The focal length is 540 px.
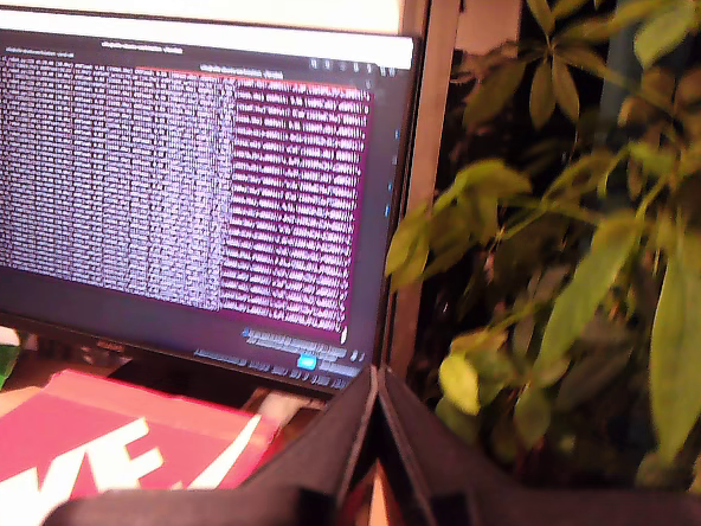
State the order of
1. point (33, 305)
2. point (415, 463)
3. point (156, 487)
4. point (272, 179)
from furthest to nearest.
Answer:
point (33, 305)
point (272, 179)
point (156, 487)
point (415, 463)

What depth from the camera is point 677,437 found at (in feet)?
0.699

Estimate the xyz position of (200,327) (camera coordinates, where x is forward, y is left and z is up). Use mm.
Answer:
(526, 144, -63)

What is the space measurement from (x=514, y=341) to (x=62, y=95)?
1.536ft

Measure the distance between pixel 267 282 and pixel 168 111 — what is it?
176 millimetres

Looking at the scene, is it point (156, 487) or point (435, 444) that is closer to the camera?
point (435, 444)

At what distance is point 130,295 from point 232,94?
0.224 m

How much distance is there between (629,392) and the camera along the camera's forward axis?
396 mm

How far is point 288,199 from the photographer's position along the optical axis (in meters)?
0.474

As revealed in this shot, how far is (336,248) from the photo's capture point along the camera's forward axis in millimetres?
470

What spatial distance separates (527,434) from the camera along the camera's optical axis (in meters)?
0.407

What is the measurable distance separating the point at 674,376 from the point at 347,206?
29.0 cm

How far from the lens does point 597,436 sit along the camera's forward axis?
42.5 cm

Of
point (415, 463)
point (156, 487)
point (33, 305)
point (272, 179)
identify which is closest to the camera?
point (415, 463)

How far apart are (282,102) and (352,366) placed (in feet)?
0.788

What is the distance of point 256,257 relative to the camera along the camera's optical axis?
19.46 inches

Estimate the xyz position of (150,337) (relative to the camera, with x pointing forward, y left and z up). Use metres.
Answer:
(0.545, 0.198, -0.074)

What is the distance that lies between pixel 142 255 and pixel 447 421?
12.83 inches

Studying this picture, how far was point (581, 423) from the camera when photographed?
42.4cm

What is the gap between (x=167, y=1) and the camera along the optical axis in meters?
0.517

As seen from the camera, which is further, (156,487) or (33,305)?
(33,305)

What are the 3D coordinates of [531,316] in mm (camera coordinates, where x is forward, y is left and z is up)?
(432, -146, -44)

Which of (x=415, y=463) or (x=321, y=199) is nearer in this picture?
(x=415, y=463)
